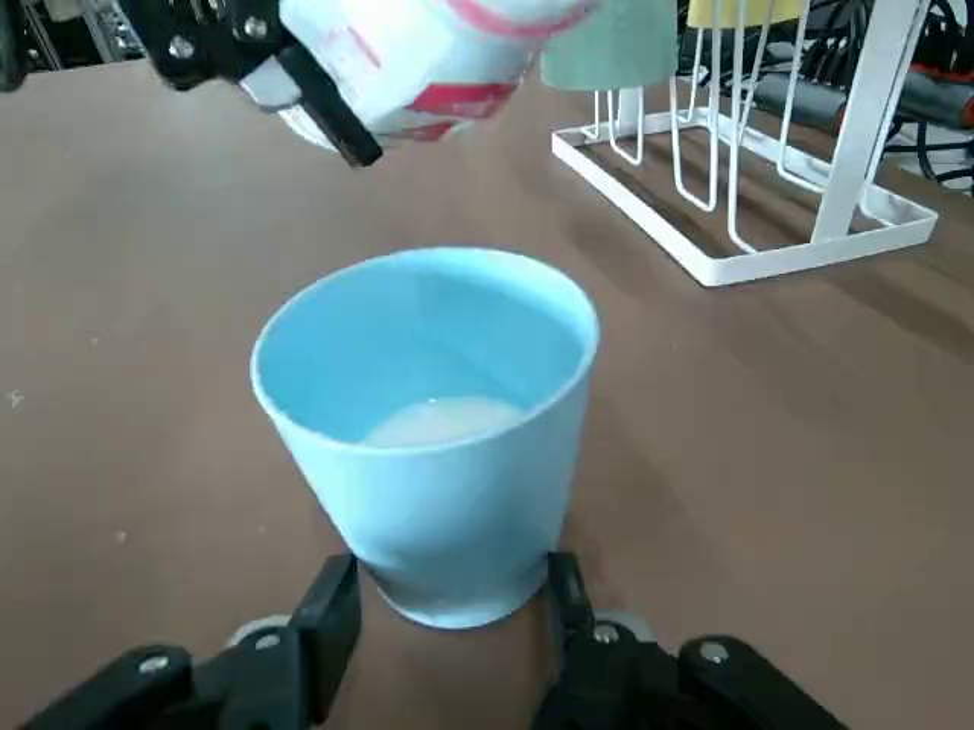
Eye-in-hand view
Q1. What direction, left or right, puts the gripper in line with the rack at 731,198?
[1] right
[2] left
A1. [1]

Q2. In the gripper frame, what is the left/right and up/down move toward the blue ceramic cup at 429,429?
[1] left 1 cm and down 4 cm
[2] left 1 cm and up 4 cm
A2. [2]

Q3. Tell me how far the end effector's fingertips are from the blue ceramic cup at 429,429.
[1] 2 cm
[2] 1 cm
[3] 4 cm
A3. [3]

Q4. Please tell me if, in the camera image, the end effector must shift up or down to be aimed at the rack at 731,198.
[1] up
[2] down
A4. [1]

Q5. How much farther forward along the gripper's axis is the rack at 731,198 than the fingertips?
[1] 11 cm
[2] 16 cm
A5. [2]

